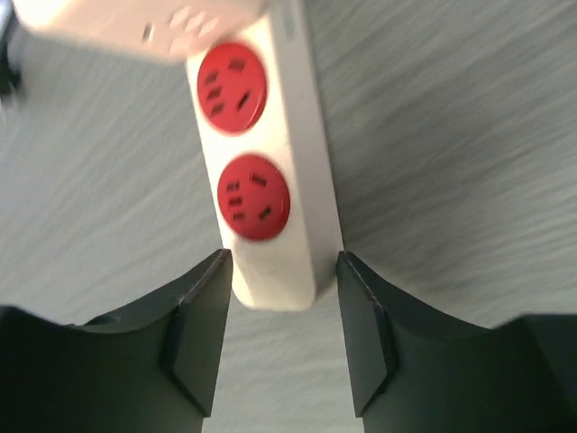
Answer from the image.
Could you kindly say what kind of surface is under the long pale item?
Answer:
A grey, streaky surface.
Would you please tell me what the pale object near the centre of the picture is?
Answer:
It is a white power strip with red sockets.
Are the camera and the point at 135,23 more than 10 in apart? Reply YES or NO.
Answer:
NO
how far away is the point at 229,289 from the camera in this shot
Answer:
Estimated at 6 in.
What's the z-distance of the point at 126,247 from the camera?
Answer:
Depth: 10 in.
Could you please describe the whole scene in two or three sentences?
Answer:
A white power strip with two visible round red sockets is seen over a grey, streaky surface. Two black gripper fingers reach in from the bottom, on either side of the strip's near end. Another pale object is partly in view at the top, and something dark shows at the upper left edge.
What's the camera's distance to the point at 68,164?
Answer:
I'd estimate 11 in.
